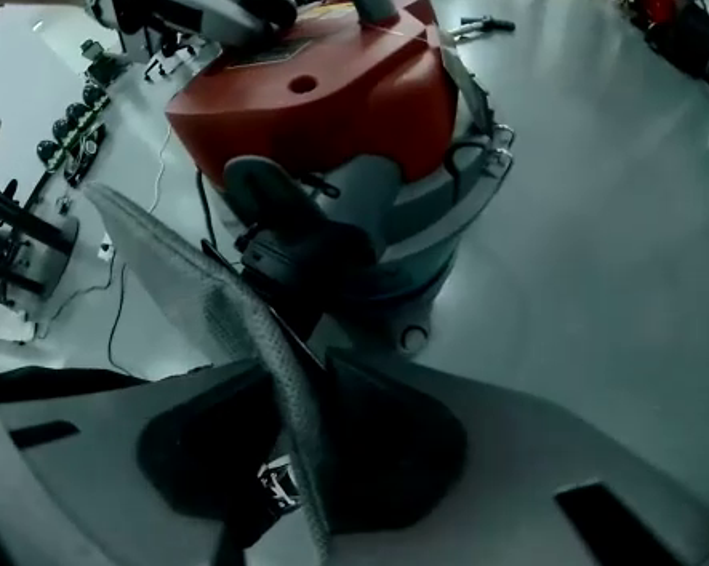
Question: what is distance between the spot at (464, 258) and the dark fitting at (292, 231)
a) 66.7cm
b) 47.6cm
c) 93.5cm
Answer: b) 47.6cm

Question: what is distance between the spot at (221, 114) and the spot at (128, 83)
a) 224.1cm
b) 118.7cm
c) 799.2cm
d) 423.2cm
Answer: d) 423.2cm

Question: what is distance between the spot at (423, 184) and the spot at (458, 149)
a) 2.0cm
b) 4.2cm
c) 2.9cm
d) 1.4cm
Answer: b) 4.2cm

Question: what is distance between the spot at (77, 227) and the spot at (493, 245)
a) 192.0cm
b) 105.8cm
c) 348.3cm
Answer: a) 192.0cm

